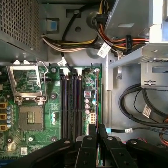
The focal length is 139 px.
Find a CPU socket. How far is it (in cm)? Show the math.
Pixel: (29, 118)
Opposite edges: (18, 118), (42, 118)
Size in the image = 42 - 18 = 24 px
Real size ≈ 4.0 cm
Depth = focal length * real size / size in the image = 139 * 4.0 / 24 = 23.2 cm
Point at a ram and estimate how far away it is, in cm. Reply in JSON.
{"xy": [96, 98], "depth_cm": 22.9}
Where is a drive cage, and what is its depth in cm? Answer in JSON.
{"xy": [150, 27], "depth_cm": 8.6}
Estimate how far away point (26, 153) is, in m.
0.236
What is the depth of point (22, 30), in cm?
14.5
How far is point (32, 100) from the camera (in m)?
0.230
